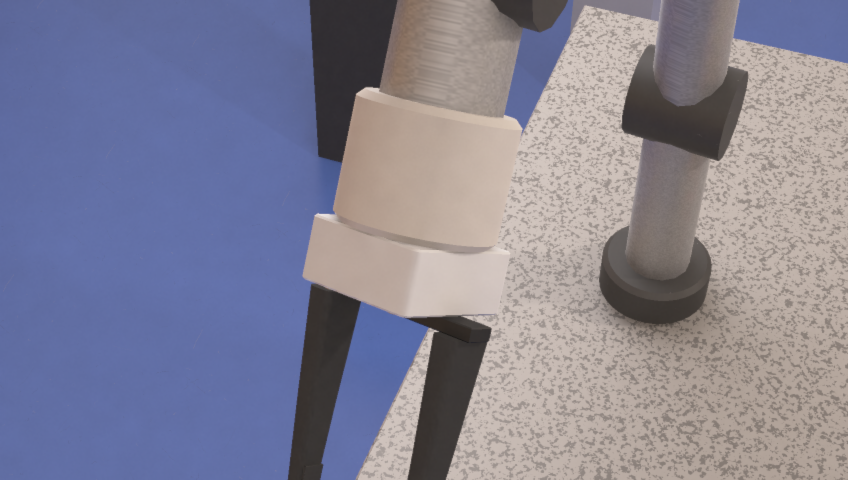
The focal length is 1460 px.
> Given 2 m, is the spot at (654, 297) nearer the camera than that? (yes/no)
yes
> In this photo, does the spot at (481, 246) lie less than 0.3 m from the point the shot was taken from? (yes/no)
no
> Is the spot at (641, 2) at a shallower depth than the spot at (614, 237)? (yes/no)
no
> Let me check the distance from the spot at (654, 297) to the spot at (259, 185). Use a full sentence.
The vector from the spot at (654, 297) to the spot at (259, 185) has a length of 1.38 m.
